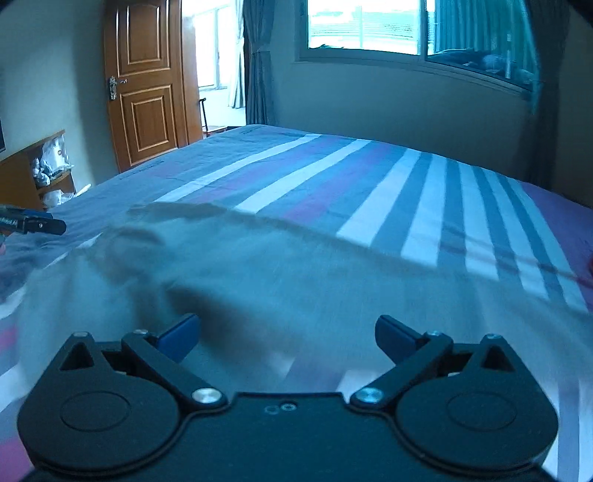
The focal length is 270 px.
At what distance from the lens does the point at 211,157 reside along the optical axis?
810 mm

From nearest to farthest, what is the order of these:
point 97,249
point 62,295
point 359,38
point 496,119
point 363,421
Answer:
point 363,421 → point 62,295 → point 97,249 → point 496,119 → point 359,38

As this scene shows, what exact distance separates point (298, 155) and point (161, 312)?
2.139ft

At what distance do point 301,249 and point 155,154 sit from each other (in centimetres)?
226.8

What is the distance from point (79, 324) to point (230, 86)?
3.771 meters

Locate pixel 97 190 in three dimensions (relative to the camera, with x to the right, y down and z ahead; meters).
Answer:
(-0.560, -0.178, 0.644)

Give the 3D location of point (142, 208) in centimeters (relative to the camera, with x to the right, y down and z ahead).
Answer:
(-31.2, -9.1, 52.0)

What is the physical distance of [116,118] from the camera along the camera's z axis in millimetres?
1632

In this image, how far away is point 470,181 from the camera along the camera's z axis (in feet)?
2.235

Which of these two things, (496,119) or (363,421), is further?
(496,119)

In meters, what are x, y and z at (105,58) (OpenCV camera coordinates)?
(-1.353, -1.404, 1.292)

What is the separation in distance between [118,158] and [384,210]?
2.127m

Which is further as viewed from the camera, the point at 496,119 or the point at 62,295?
the point at 496,119

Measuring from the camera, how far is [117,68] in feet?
4.663

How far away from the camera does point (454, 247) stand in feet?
1.313

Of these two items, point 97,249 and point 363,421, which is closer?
point 363,421

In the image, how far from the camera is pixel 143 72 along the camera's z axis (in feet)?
5.389

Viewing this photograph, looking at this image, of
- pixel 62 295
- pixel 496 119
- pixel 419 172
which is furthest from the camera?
pixel 496 119

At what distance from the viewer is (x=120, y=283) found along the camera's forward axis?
1.056 ft

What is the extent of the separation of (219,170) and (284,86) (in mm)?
1377

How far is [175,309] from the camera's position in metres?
0.284

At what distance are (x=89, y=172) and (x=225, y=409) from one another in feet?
7.591

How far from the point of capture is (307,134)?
1.074 m
